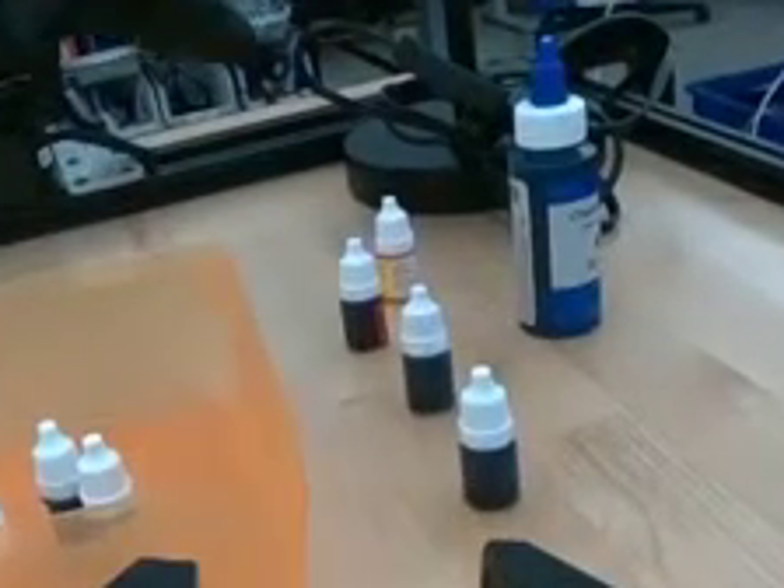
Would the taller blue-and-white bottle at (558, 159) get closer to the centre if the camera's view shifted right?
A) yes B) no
A) yes
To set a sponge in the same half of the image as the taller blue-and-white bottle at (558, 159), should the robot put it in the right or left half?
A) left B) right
B) right
